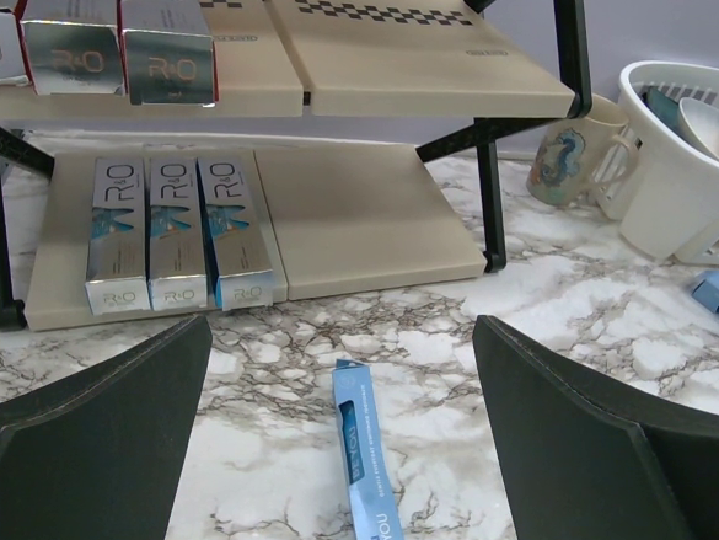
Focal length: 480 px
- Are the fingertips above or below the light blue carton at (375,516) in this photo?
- above
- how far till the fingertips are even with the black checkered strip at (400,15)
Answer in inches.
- about 16.9 in
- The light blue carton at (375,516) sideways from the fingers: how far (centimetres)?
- 1.8 cm right
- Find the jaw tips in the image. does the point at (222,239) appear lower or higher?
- higher
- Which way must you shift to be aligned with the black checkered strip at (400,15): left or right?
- right
